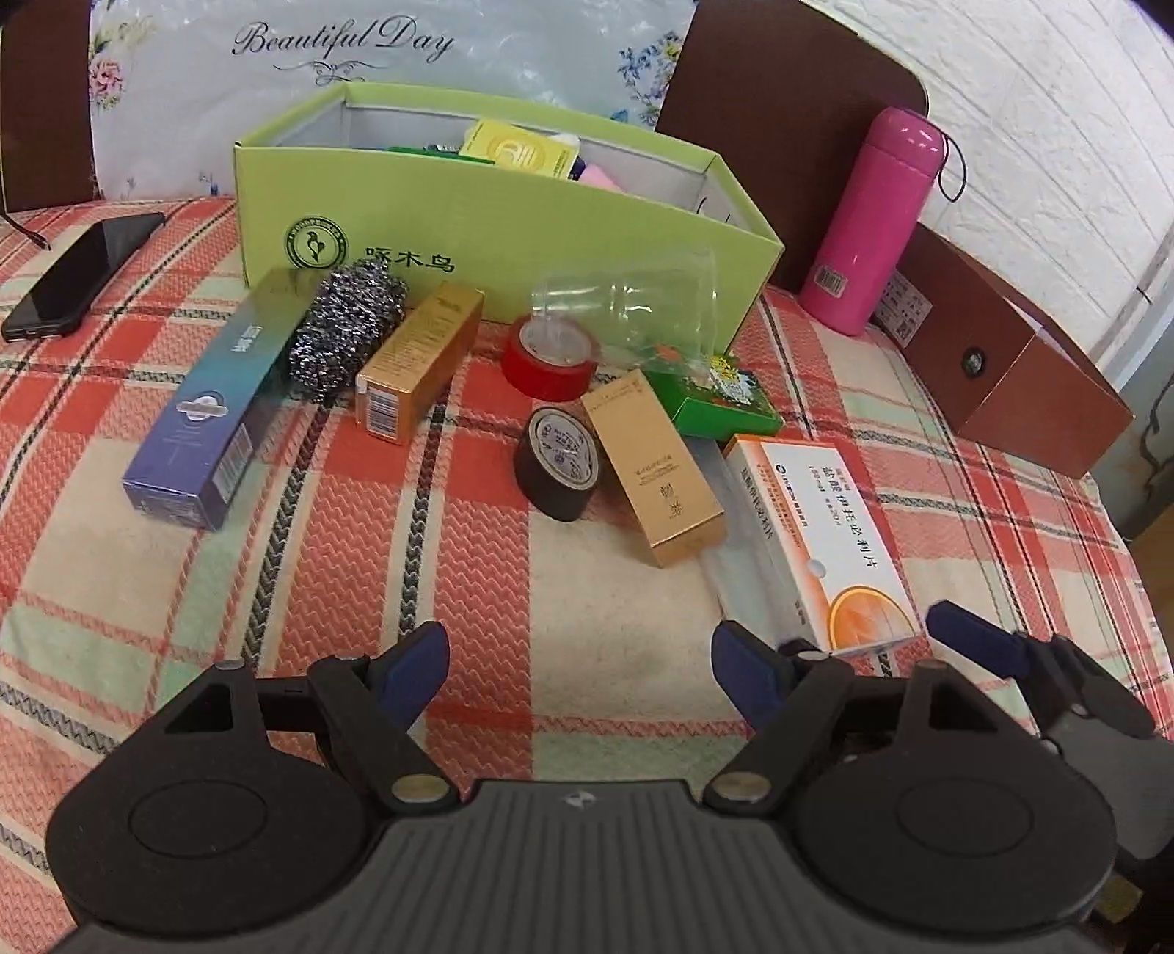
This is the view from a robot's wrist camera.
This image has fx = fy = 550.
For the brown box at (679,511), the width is 29 mm.
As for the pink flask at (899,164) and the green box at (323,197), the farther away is the pink flask.
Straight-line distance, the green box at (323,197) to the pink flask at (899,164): 377 mm.
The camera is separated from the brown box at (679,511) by 199 mm.
